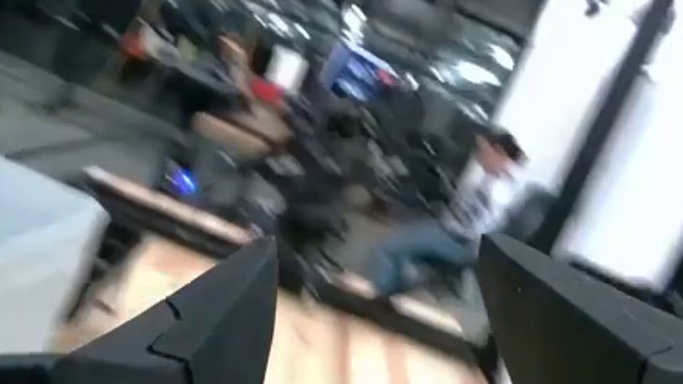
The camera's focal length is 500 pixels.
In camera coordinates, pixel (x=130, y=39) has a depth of 3.593m.
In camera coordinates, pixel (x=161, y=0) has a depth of 3.596m.
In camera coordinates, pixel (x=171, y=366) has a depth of 0.057m.
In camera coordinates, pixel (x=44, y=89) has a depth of 3.677m.
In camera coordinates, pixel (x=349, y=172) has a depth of 0.648m.
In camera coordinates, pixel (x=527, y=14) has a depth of 3.988m.
